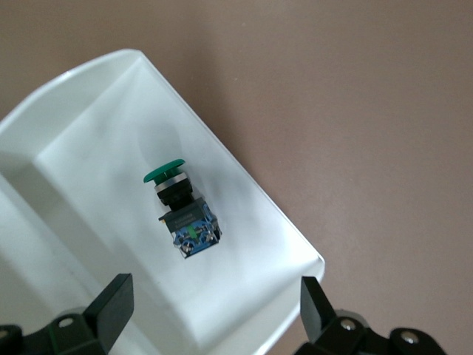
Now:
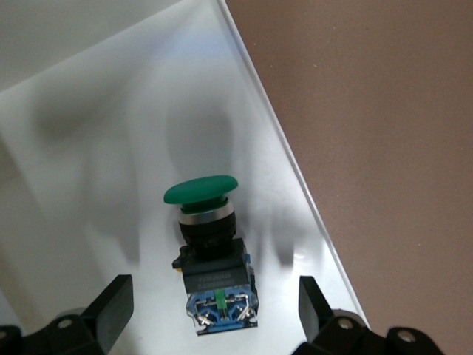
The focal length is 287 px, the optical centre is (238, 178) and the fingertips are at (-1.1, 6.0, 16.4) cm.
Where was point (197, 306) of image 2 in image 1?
[179, 240]
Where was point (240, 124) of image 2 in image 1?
[181, 129]
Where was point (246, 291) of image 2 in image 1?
[204, 222]
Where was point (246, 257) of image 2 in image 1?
[201, 202]
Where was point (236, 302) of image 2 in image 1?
[202, 231]
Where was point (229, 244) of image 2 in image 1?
[188, 197]
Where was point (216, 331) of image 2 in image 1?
[194, 252]
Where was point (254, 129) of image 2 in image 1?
[190, 129]
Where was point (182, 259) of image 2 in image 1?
[165, 214]
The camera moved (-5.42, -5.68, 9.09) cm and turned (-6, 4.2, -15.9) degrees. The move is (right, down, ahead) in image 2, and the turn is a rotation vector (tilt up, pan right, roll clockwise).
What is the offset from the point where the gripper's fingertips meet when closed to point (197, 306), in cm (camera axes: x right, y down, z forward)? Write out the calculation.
Match in image 1: (179, 240)
Lens distortion: small
With the camera's turn undone = (179, 240) rotated by (6, -4.2, 15.9) degrees = (147, 189)
Disparity in y = 189 - 306 = -117 px
Pixels from centre = 189 - 178 = 11 px
Depth = (focal length · move down - pixels from centre · move ahead) / disparity = (287 · (-5.68) - 11 · 9.09) / (-117) = (-1630.16 - 99.99) / (-117) = -1730.15 / (-117) = 14.8 cm
Right of the camera = (x - centre x) · depth / focal length = (197 - 238) · 14.8 / 287 = -2.1 cm
Down from the camera = (y - centre y) · depth / focal length = (306 - 178) · 14.8 / 287 = 6.6 cm
Offset = (right, down, depth) - fingertips = (-2.1, 6.6, 14.8) - (-1.1, 6.0, 16.4) = (-1.0, 0.6, -1.6) cm
Would the fingertips close on that exact spot? yes
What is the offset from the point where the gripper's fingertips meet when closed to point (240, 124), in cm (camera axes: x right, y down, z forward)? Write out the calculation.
Match in image 1: (181, 129)
Lens distortion: small
With the camera's turn undone = (181, 129) rotated by (6, -4.2, 15.9) degrees = (178, 79)
Disparity in x = 178 - 240 = -62 px
Pixels from centre = 178 - 238 = -60 px
Depth = (focal length · move right - pixels from centre · move ahead) / disparity = (287 · (-5.42) - (-60) · 9.09) / (-62) = (-1555.54 - (-545.4)) / (-62) = -1010.14 / (-62) = 16.3 cm
Right of the camera = (x - centre x) · depth / focal length = (240 - 238) · 16.3 / 287 = 0.1 cm
Down from the camera = (y - centre y) · depth / focal length = (124 - 178) · 16.3 / 287 = -3.1 cm
Offset = (right, down, depth) - fingertips = (0.1, -3.1, 16.3) - (-1.1, 6.0, 16.4) = (1.2, -9.1, -0.1) cm
Would the fingertips close on that exact spot? no
